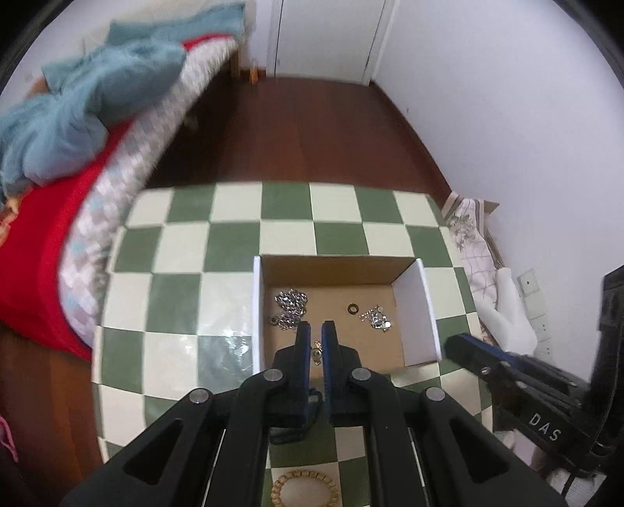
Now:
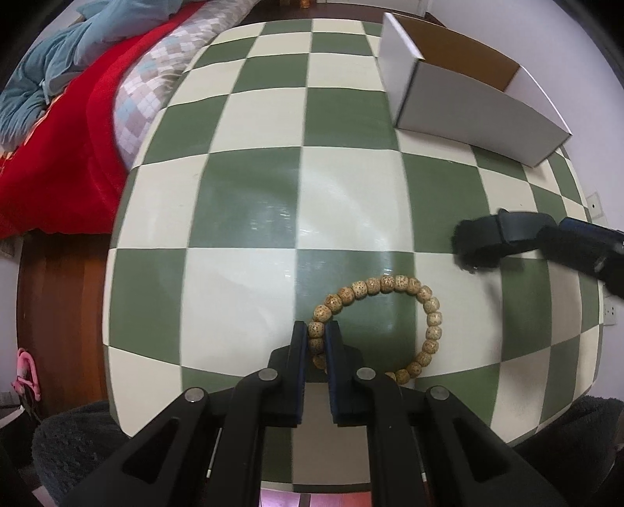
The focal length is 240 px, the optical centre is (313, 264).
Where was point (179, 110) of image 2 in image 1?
[112, 336]
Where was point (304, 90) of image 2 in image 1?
[196, 340]
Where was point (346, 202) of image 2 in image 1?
hidden
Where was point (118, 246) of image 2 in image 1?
[105, 438]
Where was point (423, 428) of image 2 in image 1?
on the gripper
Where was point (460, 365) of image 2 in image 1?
out of view
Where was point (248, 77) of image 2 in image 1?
[154, 311]
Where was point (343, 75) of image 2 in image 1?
[226, 314]
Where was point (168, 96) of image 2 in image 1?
[100, 308]
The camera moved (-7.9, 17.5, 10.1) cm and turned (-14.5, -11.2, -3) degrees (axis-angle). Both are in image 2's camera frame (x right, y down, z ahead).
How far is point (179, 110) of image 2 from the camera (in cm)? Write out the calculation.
Match in image 1: (112, 336)
Lens distortion: too large to triangulate
Depth by eye ≈ 17.8 cm
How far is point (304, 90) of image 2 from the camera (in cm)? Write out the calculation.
Match in image 1: (196, 340)
Lens distortion: too large to triangulate
Depth by eye ≈ 17.7 cm
